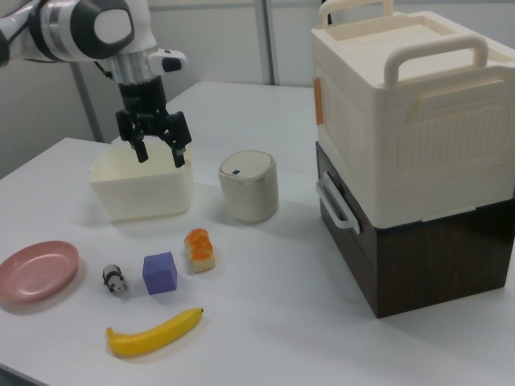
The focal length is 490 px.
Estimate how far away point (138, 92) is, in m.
0.834
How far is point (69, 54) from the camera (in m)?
0.731
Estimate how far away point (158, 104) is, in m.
0.856
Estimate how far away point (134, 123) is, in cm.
90.3
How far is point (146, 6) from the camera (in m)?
0.799
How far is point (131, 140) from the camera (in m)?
0.929
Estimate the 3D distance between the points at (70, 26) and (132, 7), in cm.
11.8
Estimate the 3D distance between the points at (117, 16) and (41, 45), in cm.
12.5
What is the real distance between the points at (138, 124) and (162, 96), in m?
0.070
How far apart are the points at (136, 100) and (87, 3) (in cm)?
18.4
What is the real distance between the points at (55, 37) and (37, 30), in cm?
3.8
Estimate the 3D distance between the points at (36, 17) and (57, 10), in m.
0.044
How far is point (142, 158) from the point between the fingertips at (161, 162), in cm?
4.4
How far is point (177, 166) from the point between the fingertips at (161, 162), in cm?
5.0
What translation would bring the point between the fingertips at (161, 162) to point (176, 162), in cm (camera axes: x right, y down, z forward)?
3.5, 0.2, -3.7
